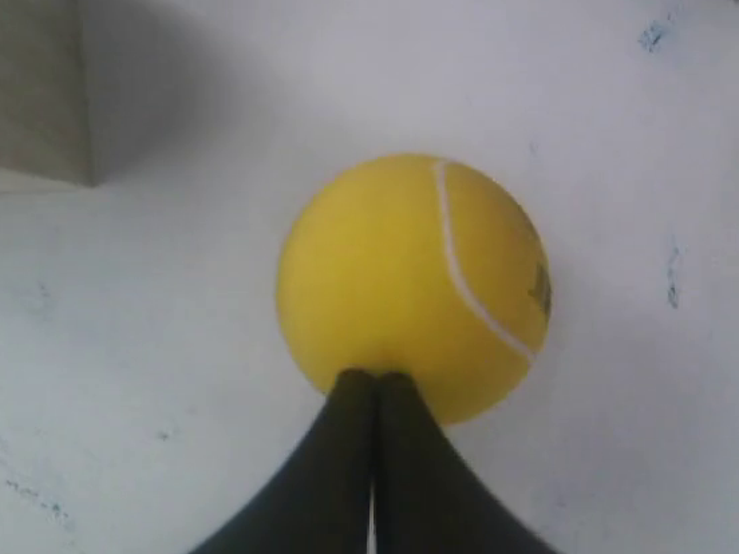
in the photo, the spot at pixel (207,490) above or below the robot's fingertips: below
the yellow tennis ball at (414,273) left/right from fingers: 8 millimetres to the right
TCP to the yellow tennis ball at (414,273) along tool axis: 18 millimetres
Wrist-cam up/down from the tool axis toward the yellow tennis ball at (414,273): up
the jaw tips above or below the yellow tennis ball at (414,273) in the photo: below
